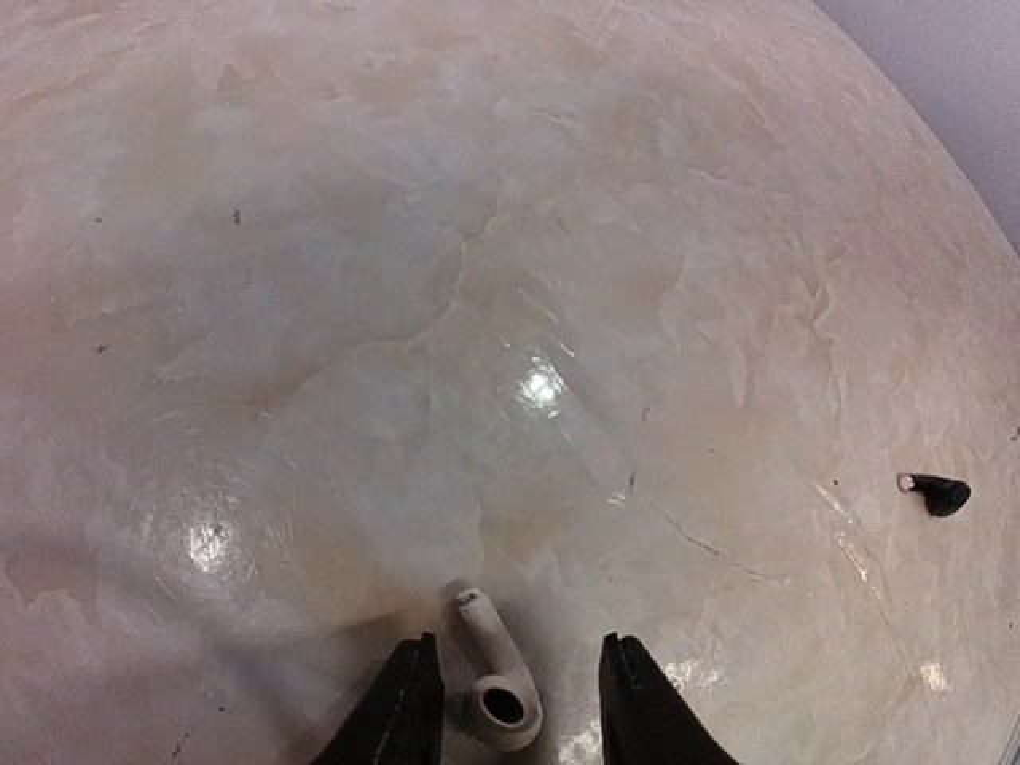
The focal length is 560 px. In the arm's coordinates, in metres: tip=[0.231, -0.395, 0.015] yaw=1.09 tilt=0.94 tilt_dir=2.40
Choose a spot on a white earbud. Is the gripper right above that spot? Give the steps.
White earbud: at (498, 686)
Going straight down, the gripper lands at: (506, 660)
Gap right in the picture ≈ -0.004 m
Gap up in the picture ≈ -0.005 m
Picture right, in the arm's axes = (cos(yaw), sin(yaw)) = (cos(1.09), sin(1.09)) = (0.462, 0.887)
Picture up, in the arm's axes = (-sin(yaw), cos(yaw)) = (-0.887, 0.462)
Move = gap right × picture right + gap up × picture up = -0.004 × (0.462, 0.887) + (-0.005) × (-0.887, 0.462) = (0.003, -0.006) m
Goal = tip + move = (0.231, -0.395) + (0.003, -0.006) = (0.234, -0.401) m
Distance to move = √(0.003² + (-0.006)²) = 0.007 m
Lined up (within 0.02 m)? 0.007 < 0.02, so yes
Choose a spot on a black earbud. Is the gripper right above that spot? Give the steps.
Black earbud: at (937, 494)
Going straight down, the gripper lands at: (506, 660)
Gap right in the picture ≈ 0.163 m
Gap up in the picture ≈ 0.036 m
Picture right, in the arm's axes = (cos(yaw), sin(yaw)) = (cos(1.09), sin(1.09)) = (0.462, 0.887)
Picture up, in the arm's axes = (-sin(yaw), cos(yaw)) = (-0.887, 0.462)
Move = gap right × picture right + gap up × picture up = 0.163 × (0.462, 0.887) + 0.036 × (-0.887, 0.462) = (0.043, 0.161) m
Goal = tip + move = (0.231, -0.395) + (0.043, 0.161) = (0.274, -0.234) m
Distance to move = √(0.043² + 0.161²) = 0.167 m
Lined up (within 0.02 m)? 0.167 ≥ 0.02, so no
